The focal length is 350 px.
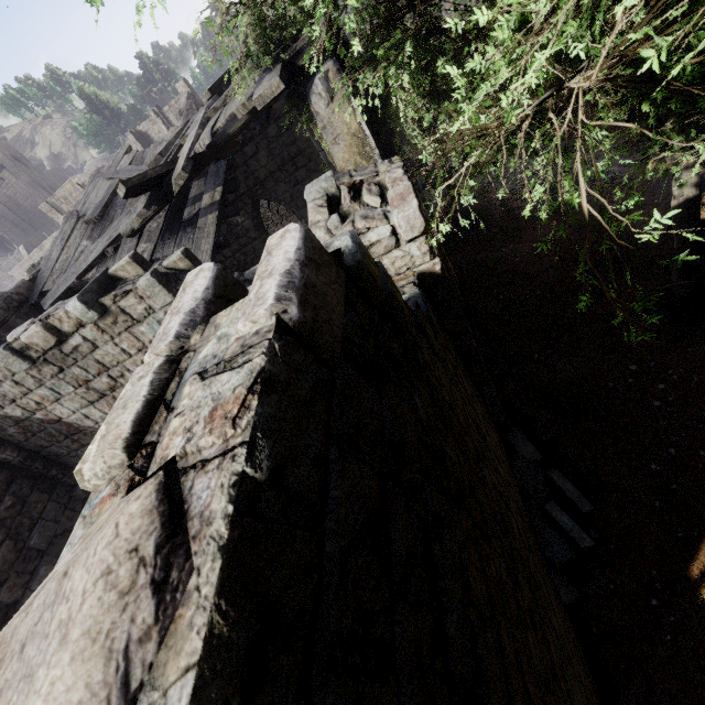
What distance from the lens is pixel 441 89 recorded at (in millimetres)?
5434

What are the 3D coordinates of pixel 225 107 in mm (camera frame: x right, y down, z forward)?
(-2656, -5117, 7359)

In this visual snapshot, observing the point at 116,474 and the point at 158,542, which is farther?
the point at 116,474

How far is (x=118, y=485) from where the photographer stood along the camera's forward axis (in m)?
1.06

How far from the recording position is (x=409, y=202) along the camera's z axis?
150 inches

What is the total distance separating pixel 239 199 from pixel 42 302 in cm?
737

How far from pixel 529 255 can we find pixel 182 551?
522 inches

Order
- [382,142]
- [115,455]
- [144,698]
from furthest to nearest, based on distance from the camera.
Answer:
[382,142] > [115,455] > [144,698]

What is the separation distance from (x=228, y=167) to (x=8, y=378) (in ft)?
23.0

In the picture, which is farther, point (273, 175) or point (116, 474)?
point (273, 175)

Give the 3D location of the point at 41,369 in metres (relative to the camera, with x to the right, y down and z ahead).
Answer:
(-5.38, 0.30, 6.10)

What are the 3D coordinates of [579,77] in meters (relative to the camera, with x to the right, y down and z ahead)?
(1.71, -2.07, 2.65)

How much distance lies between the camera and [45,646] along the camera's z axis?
0.66 metres

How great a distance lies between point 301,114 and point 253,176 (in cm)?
610

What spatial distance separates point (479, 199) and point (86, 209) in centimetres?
1492

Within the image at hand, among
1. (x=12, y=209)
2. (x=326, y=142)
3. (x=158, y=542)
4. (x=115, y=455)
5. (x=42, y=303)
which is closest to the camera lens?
(x=158, y=542)

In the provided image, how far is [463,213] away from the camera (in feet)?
47.0

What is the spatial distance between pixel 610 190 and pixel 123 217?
49.3 feet

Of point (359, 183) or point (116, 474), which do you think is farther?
point (359, 183)

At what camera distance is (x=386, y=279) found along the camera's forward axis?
2369 millimetres

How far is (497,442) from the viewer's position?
5.71 meters

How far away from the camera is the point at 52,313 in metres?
5.32

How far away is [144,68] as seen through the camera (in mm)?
77500
